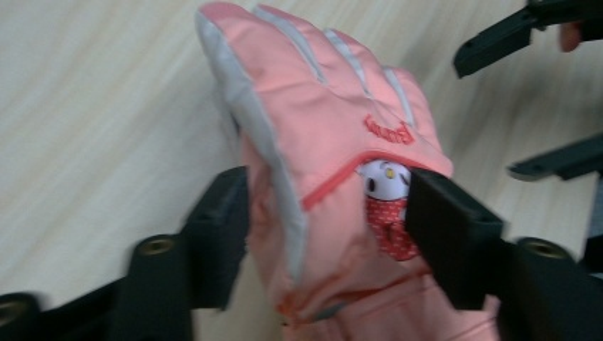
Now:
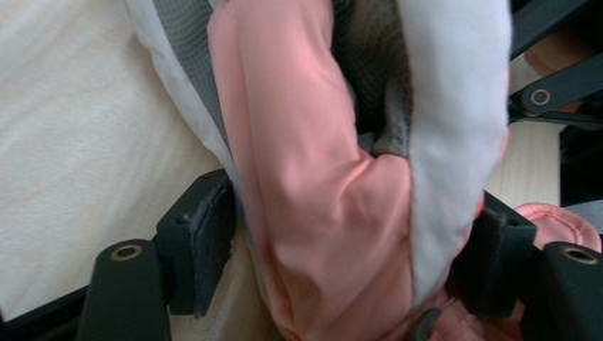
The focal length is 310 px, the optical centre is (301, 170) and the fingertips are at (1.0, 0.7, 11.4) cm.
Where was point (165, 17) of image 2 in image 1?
[224, 131]
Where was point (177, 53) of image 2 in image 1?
[230, 153]
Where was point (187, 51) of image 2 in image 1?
[234, 152]
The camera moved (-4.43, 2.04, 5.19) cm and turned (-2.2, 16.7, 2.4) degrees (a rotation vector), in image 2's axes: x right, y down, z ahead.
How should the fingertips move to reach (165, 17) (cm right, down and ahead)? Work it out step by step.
In image 1: (224, 131)
Lens distortion: small
Without the rotation = (224, 131) rotated by (2.2, -16.7, -2.4) degrees = (114, 119)
Shift in y = 119 − 17 = 102 px
Pixels from centre = 119 − 170 = -51 px
Depth = (focal length × move down − pixels from centre × move ahead) / shift = (310 × 2.04 − (-51) × 5.19) / 102 = (632.4 − (-264.69)) / 102 = 897.09 / 102 = 8.8 cm
Right of the camera = (x − centre x) × depth / focal length = (165 − 301) × 8.8 / 310 = -3.9 cm
Down from the camera = (y − centre y) × depth / focal length = (17 − 170) × 8.8 / 310 = -4.3 cm
From the fingertips = (right, down, depth) − fingertips = (-3.9, -4.3, 8.8) − (1.0, 0.7, 11.4) = (-4.9, -5.0, -2.6) cm
Between the fingers? no
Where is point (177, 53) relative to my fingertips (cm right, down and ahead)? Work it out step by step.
In image 1: (230, 153)
Lens distortion: small
Without the rotation = (230, 153) rotated by (2.2, -16.7, -2.4) degrees = (123, 144)
Shift in y = 144 − 53 = 91 px
Pixels from centre = 144 − 170 = -26 px
Depth = (focal length × move down − pixels from centre × move ahead) / shift = (310 × 2.04 − (-26) × 5.19) / 91 = (632.4 − (-134.94)) / 91 = 767.34 / 91 = 8.4 cm
Right of the camera = (x − centre x) × depth / focal length = (177 − 301) × 8.4 / 310 = -3.4 cm
Down from the camera = (y − centre y) × depth / focal length = (53 − 170) × 8.4 / 310 = -3.2 cm
From the fingertips = (right, down, depth) − fingertips = (-3.4, -3.2, 8.4) − (1.0, 0.7, 11.4) = (-4.4, -3.9, -3.0) cm
Between the fingers? no
